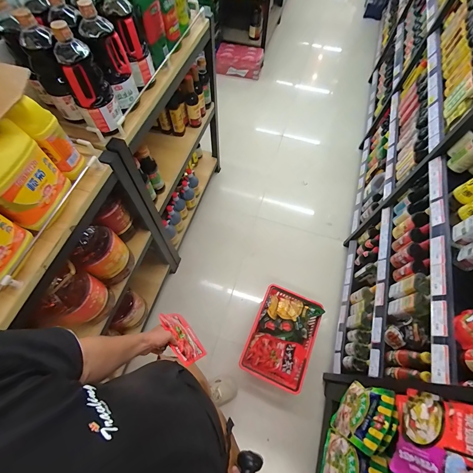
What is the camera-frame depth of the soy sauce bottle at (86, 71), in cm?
61.4
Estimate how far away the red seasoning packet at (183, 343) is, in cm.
82.5
